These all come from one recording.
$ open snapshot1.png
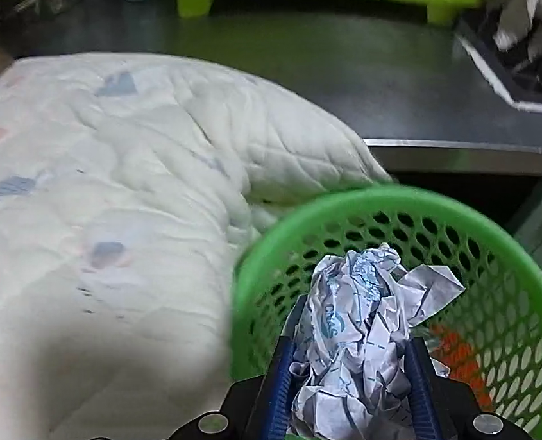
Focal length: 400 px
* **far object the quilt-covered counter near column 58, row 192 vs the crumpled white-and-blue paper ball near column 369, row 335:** quilt-covered counter
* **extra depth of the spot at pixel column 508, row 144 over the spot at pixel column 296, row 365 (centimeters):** 17.9
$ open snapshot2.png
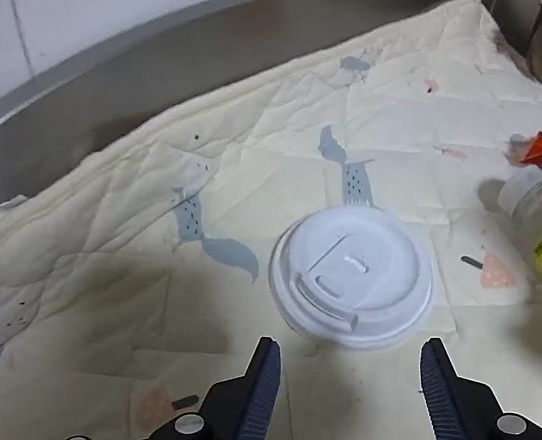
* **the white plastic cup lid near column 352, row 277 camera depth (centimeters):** 19.8
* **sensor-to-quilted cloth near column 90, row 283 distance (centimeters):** 20.5
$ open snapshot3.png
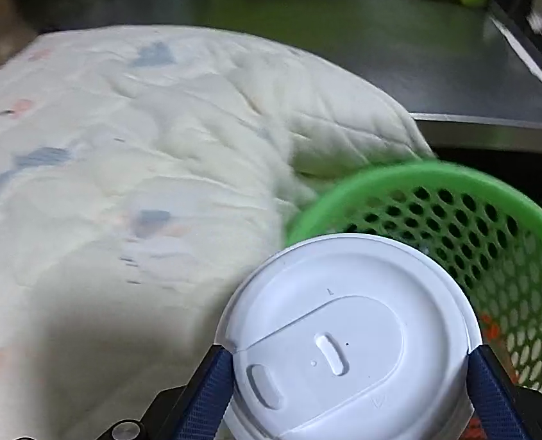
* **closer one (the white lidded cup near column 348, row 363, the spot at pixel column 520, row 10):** white lidded cup near column 348, row 363
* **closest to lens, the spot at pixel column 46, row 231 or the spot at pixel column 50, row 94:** spot at pixel column 46, row 231
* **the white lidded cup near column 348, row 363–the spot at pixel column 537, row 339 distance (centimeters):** 30.6
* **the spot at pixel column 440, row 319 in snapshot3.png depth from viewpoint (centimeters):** 10.8
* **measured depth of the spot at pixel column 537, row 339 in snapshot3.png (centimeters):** 30.2
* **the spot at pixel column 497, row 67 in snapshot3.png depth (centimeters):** 31.5
